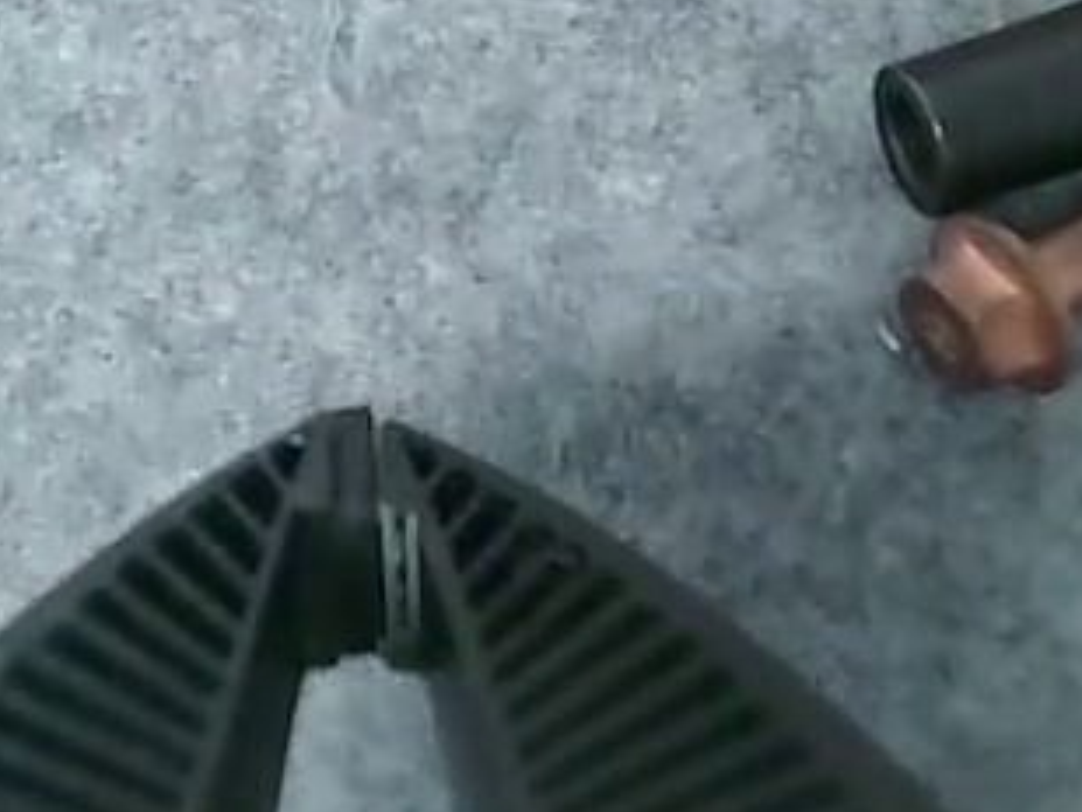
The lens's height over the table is 17 centimeters.
